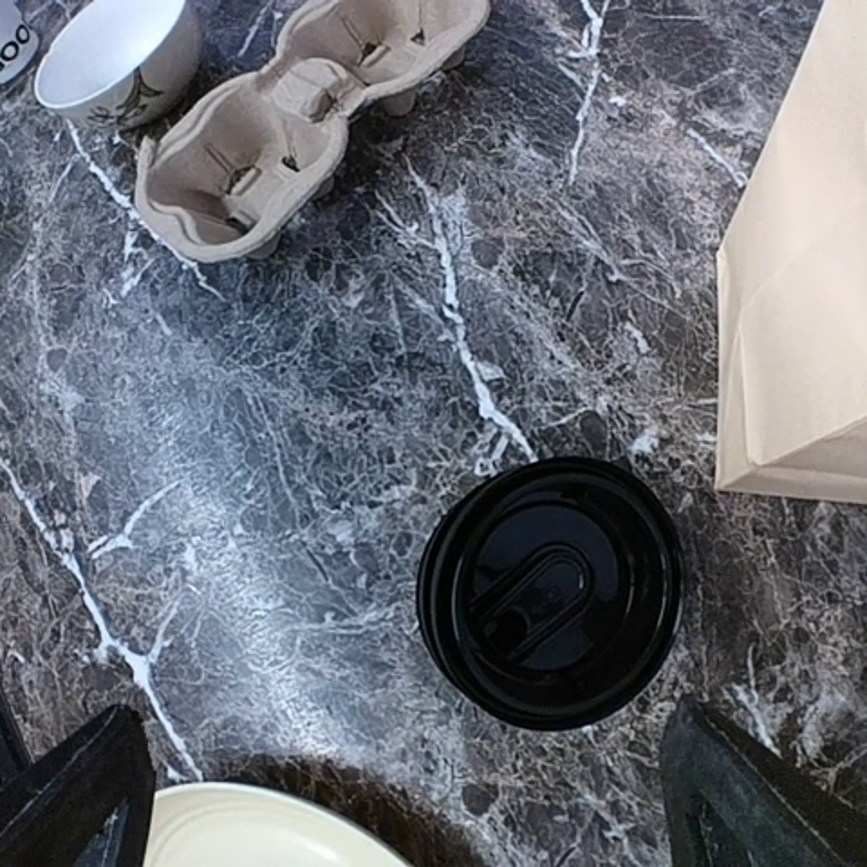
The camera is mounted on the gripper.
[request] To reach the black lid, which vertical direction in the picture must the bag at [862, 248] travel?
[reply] down
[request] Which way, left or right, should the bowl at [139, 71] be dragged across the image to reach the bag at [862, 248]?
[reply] right
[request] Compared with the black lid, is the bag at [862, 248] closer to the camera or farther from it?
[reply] closer
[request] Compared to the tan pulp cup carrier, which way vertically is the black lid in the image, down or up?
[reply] down
